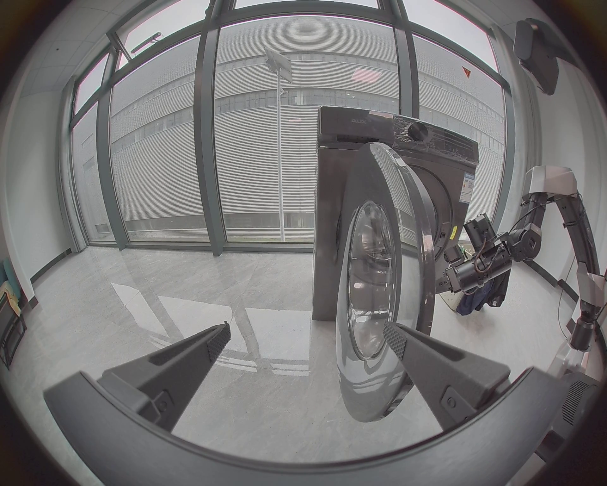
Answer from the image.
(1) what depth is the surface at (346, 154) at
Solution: 42.2 centimeters
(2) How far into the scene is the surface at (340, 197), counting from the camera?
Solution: 47.8 centimeters
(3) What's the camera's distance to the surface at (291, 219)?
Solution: 131.2 centimeters
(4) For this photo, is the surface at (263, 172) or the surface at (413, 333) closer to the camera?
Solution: the surface at (413, 333)
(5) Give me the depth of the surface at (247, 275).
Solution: 106.8 centimeters
